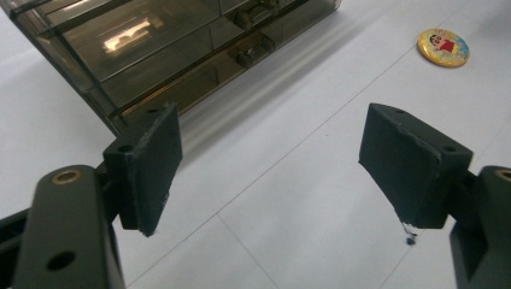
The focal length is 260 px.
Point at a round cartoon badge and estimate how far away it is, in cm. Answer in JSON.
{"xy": [442, 46], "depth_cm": 22.5}
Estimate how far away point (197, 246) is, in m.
0.151
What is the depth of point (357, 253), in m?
0.151
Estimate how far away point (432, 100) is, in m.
0.205
